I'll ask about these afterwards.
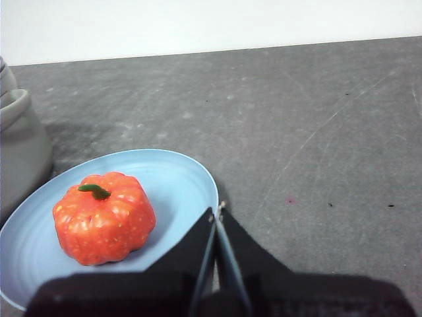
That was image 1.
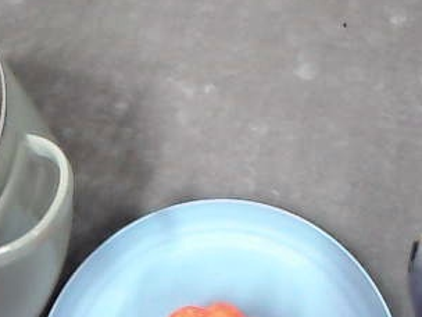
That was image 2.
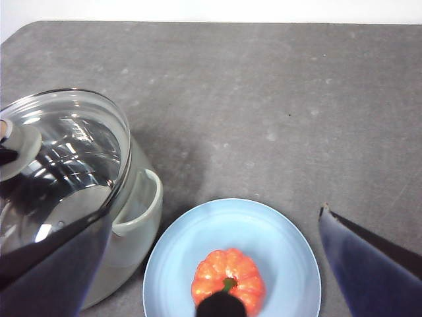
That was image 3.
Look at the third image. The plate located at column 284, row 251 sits 36.3 cm from the camera.
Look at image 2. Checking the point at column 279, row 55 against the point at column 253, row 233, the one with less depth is the point at column 253, row 233.
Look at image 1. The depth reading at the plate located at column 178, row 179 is 33.0 cm.
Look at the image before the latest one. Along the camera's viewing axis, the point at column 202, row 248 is 39.9 cm out.
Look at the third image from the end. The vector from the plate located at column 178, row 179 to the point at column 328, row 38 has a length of 55.1 cm.
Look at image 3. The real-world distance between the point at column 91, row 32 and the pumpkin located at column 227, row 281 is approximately 73.2 cm.
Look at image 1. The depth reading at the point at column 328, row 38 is 68.6 cm.
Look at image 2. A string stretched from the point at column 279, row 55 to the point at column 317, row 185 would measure 12.0 cm.
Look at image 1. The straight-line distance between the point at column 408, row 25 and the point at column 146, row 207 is 69.6 cm.
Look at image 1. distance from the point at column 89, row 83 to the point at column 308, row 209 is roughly 55.3 cm
